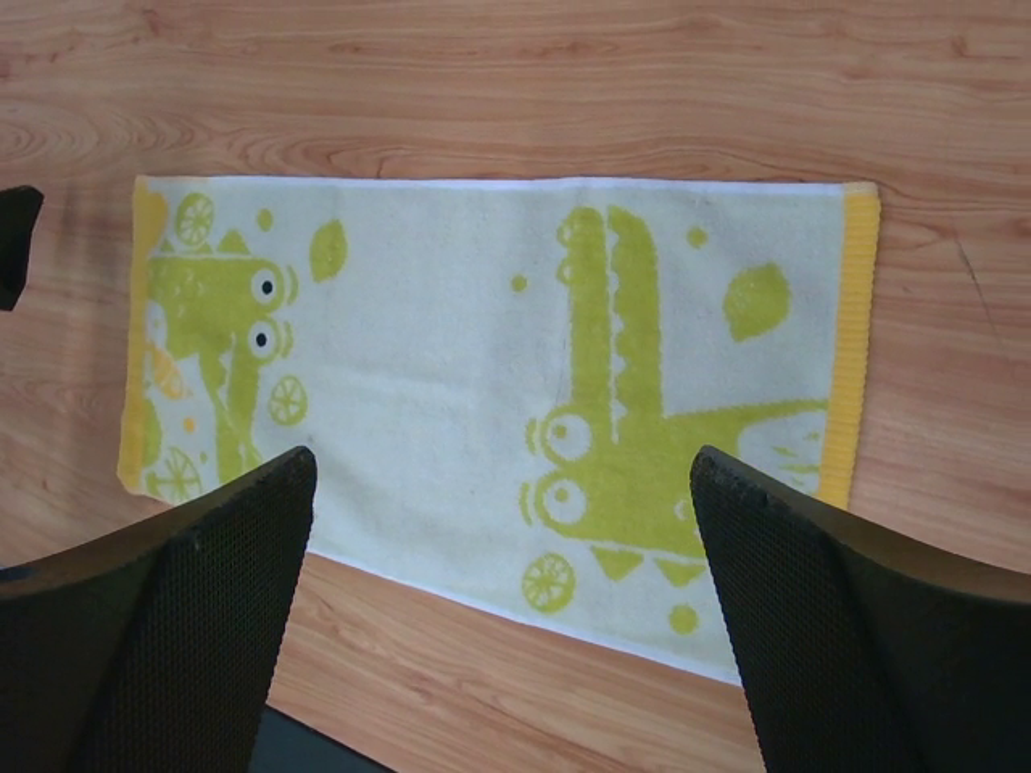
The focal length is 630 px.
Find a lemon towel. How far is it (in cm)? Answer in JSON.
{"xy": [506, 363], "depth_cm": 34.9}
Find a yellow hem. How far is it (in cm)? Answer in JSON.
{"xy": [861, 194], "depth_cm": 27.6}
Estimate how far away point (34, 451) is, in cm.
52.4
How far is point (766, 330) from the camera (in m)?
0.296
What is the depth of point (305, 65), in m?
0.401
